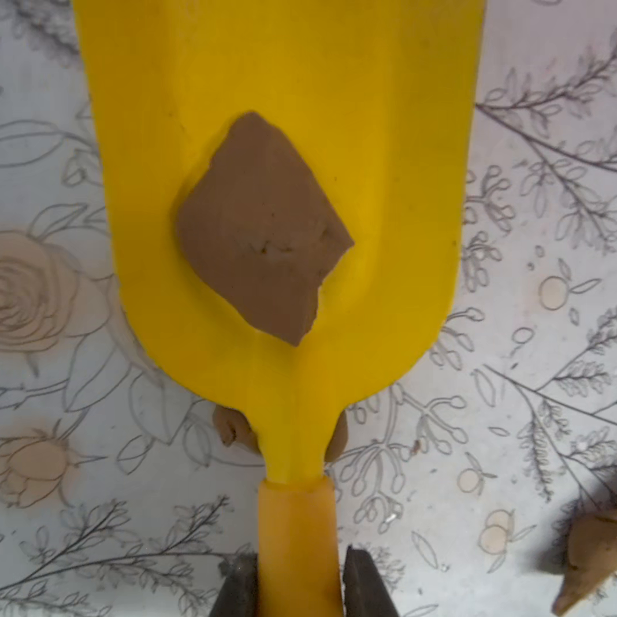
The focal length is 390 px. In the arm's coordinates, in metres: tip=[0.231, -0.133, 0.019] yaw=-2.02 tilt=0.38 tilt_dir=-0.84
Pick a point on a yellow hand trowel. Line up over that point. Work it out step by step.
Yellow hand trowel: at (357, 73)
Going straight down, the gripper lands at: (297, 569)
Gap right in the image ≈ 0.013 m
Gap up in the image ≈ 0.105 m
Image right, in the arm's axes = (cos(yaw), sin(yaw)) = (cos(-2.02), sin(-2.02)) = (-0.434, -0.901)
Image up, in the arm's axes = (-sin(yaw), cos(yaw)) = (0.901, -0.434)
Move = gap right · image right + gap up · image up = 0.013 · (-0.434, -0.901) + 0.105 · (0.901, -0.434) = (0.089, -0.057) m
New position = tip + move = (0.231, -0.133) + (0.089, -0.057) = (0.320, -0.190) m
Distance to move = √(0.089² + (-0.057)²) = 0.106 m
Lined up before moving (within 0.02 m)? 0.106 ≥ 0.02, so no
